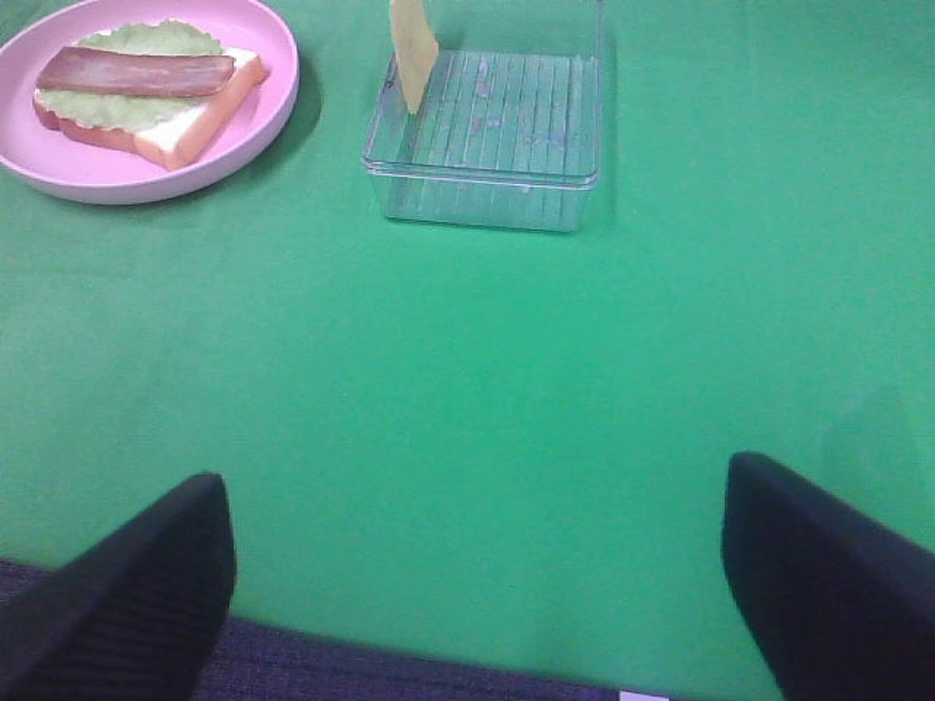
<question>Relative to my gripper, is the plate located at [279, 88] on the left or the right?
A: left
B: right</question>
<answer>A</answer>
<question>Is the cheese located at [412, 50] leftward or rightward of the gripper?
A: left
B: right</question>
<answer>A</answer>
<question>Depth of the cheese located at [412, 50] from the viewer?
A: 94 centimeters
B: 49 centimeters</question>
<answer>B</answer>
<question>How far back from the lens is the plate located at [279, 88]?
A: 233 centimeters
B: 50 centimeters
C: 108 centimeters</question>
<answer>B</answer>
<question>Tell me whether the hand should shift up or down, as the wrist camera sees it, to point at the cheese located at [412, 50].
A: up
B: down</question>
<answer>A</answer>
